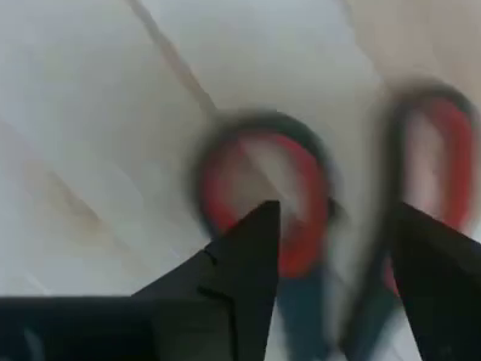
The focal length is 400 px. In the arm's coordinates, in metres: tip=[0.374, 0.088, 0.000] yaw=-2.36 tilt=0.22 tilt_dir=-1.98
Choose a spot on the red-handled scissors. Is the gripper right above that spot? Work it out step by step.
Red-handled scissors: at (266, 190)
Spot straight below the gripper: (328, 201)
Gap right in the picture ≈ -0.019 m
Gap up in the picture ≈ 0.005 m
Picture right, in the arm's axes = (cos(yaw), sin(yaw)) = (cos(-2.36), sin(-2.36)) = (-0.710, -0.704)
Picture up, in the arm's axes = (-sin(yaw), cos(yaw)) = (0.704, -0.710)
Move = gap right × picture right + gap up × picture up = -0.019 × (-0.710, -0.704) + 0.005 × (0.704, -0.710) = (0.017, 0.010) m
New position = tip + move = (0.374, 0.088) + (0.017, 0.010) = (0.391, 0.098) m
Length of the move = √(0.017² + 0.010²) = 0.01972 m
Lined up (within 0.02 m)? 0.01972 < 0.02, so yes
